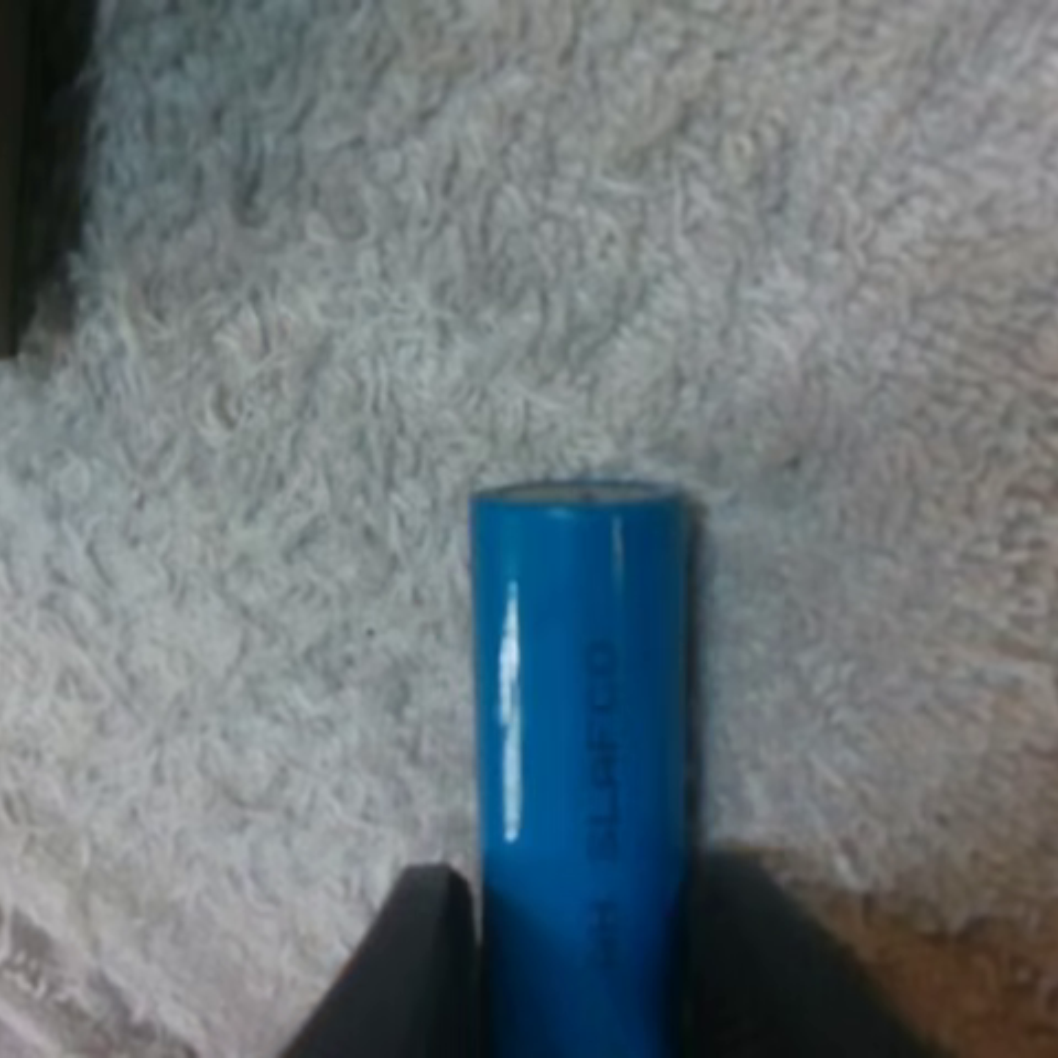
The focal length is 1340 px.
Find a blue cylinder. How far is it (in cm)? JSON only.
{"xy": [578, 563], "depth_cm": 8.9}
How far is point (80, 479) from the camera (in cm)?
14.6
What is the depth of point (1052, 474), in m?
0.104
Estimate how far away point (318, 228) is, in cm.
12.9
